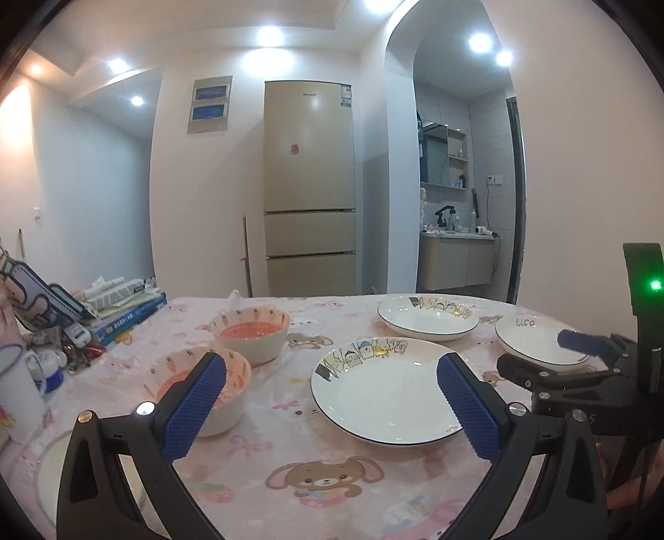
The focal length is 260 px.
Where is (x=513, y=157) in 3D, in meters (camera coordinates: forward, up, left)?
(1.578, 1.055, -1.556)

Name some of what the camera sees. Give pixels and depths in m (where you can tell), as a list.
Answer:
- white mug (17, 395)
- large cartoon-rimmed plate (390, 395): 0.266 m

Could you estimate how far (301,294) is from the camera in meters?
1.44

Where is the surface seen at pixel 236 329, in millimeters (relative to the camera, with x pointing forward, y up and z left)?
(383, -78, 151)

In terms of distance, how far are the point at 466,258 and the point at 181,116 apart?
2.44 m

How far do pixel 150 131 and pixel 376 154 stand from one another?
3258mm

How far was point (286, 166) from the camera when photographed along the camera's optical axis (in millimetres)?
1247

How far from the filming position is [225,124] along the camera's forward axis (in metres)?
1.49

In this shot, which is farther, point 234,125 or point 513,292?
point 513,292

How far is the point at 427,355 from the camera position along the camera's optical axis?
0.33 m

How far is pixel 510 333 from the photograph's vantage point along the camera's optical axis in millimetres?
385

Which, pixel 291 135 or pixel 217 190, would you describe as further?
pixel 217 190

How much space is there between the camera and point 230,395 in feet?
0.83

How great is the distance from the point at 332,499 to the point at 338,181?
1395mm

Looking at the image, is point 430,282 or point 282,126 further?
point 430,282

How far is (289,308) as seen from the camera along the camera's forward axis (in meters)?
0.57

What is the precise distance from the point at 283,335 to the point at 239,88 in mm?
1987

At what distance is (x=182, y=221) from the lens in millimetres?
1580
